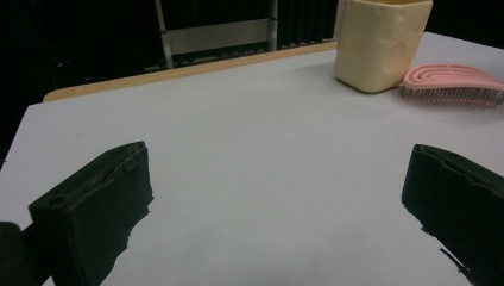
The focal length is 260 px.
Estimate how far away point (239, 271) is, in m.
0.16
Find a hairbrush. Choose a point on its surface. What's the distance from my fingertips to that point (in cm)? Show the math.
Where the fingertips would meet: at (273, 160), depth ~ 11.4 cm
Hairbrush: at (455, 84), depth ~ 30.5 cm
Ahead = object depth - fingertip depth = 30.5 - 11.4 = 19.1 cm
Right of the fingertips ~ 23.4 cm
Down from the fingertips ~ -7.8 cm
Total distance = sqrt(ahead**2 + right**2 + down**2) = sqrt(19.1**2 + 23.4**2 + (-7.8)**2) = 31.2 cm
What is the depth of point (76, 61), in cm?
154.0
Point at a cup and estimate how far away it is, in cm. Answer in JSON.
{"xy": [382, 41], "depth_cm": 30.8}
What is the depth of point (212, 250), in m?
0.17
